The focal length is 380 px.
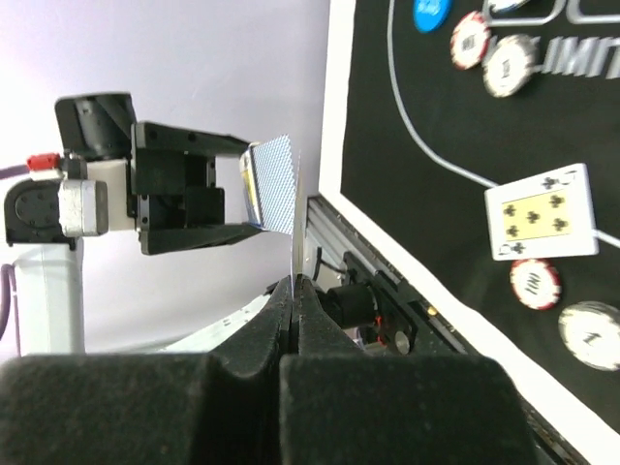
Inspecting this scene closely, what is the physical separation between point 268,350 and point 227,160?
25.31 inches

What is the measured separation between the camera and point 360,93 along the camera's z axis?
52.7cm

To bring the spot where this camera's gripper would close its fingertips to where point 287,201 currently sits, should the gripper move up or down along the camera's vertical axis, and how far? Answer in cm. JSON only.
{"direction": "up", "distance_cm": 4.1}

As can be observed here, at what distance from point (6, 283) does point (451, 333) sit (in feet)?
1.507

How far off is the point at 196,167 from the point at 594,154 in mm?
318

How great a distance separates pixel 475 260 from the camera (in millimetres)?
360

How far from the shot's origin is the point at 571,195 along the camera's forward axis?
0.263 metres

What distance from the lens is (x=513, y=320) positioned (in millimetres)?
325

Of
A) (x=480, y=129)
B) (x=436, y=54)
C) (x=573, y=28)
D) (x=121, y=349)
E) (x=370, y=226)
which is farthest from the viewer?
(x=121, y=349)

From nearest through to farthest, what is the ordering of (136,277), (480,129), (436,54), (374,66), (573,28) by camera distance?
1. (573,28)
2. (480,129)
3. (436,54)
4. (374,66)
5. (136,277)

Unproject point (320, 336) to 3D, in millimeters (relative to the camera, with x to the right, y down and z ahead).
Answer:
(2, 24, 88)

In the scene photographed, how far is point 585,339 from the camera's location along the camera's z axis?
0.245 metres

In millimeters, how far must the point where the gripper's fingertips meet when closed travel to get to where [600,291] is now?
226

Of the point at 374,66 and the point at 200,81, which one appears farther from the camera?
the point at 200,81

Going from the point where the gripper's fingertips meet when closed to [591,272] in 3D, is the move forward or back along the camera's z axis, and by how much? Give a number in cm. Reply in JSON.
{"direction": "forward", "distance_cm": 10.8}

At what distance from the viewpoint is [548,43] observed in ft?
0.871

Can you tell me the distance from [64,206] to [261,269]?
1.844 ft

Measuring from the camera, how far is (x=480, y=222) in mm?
348

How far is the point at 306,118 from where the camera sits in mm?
697

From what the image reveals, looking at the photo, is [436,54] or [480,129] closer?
[480,129]

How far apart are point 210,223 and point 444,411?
0.356 metres

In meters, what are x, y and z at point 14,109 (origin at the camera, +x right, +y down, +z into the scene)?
(-0.428, -0.178, 0.538)

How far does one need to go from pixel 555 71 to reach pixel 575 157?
0.063m

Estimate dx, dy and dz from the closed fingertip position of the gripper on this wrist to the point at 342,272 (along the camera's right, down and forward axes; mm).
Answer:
(54, 42, 468)

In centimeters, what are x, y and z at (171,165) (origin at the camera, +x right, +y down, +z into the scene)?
(-12.4, -6.1, 33.4)

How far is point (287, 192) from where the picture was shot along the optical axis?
254mm

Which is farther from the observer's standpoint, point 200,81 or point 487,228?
point 200,81
